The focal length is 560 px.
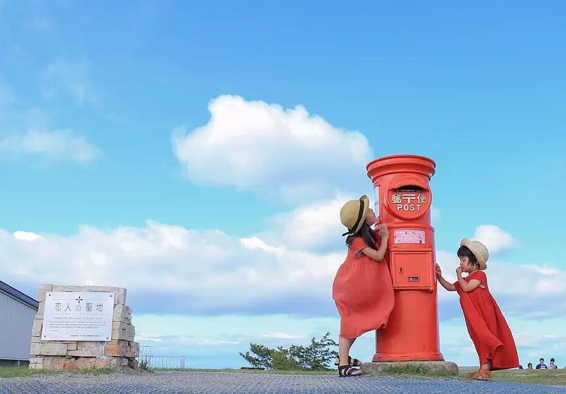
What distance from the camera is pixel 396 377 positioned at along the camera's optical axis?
6074mm

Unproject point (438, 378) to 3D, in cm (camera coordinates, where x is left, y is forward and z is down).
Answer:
(-172, 615, 201)

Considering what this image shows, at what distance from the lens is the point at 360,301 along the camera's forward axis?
6566mm

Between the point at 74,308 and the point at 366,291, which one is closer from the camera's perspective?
the point at 366,291

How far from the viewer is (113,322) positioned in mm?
9094

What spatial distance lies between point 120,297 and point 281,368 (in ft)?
14.5

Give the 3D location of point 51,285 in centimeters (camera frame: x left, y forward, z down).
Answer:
(384, 924, 148)

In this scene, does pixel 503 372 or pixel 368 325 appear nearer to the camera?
pixel 368 325

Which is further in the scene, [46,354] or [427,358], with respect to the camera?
[46,354]

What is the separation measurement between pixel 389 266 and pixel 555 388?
2.25 metres

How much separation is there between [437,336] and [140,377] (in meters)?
4.10

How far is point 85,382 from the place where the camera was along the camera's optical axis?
20.2ft

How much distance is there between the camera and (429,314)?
674 centimetres

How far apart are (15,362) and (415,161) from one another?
20165 mm

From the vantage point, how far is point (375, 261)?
21.8 feet

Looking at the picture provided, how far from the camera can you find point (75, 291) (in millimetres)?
9164

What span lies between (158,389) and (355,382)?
1952 mm

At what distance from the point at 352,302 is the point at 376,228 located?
95 cm

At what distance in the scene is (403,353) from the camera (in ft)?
21.6

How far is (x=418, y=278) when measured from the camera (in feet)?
22.1

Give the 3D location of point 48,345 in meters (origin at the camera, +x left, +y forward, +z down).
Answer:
(3.79, 9.02, 2.40)
